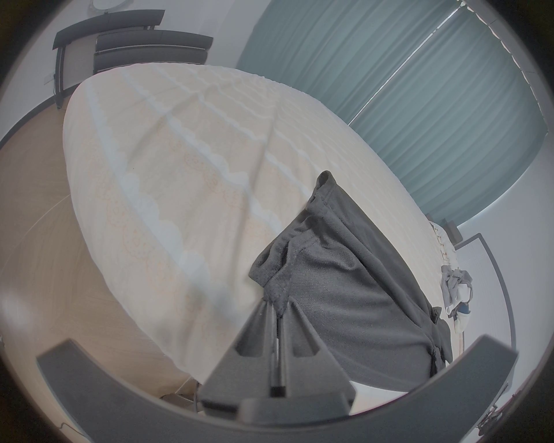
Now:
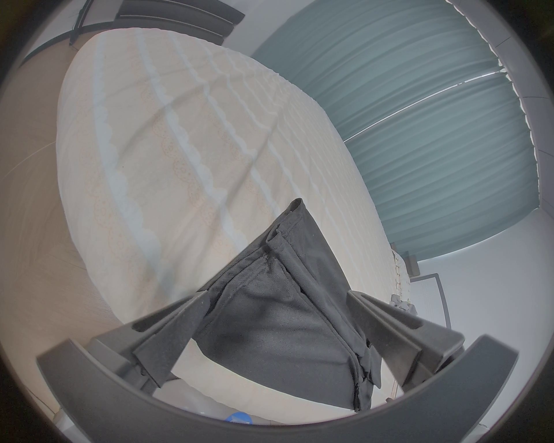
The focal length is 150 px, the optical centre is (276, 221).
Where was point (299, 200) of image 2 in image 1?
[327, 173]
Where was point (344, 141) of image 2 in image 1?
[349, 124]
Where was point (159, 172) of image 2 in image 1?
[171, 166]
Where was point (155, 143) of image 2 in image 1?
[163, 144]
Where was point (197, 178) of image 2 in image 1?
[211, 166]
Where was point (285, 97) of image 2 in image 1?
[277, 94]
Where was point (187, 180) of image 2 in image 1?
[202, 169]
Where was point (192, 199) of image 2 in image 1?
[210, 185]
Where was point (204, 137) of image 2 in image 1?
[210, 132]
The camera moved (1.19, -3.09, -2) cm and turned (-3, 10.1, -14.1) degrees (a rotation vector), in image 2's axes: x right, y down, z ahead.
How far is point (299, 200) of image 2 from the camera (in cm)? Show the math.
Same point in image 1: (327, 173)
Lens distortion: small
Corrected for the turn = (327, 173) rotated by (3, -10.1, 14.1) degrees = (310, 177)
Parallax in y = 177 − 200 = -23 px
Pixels from centre = 177 − 221 = -44 px
Depth = (focal length × move down − pixels from centre × move ahead) / parallax = (150 × (-3.09) − (-44) × (-2)) / (-23) = (-463.5 − 88) / (-23) = -551.5 / (-23) = 24.0 cm
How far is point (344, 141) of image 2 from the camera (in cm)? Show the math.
Same point in image 1: (349, 124)
Lens distortion: too large to triangulate
Estimated depth ≈ 137.1 cm
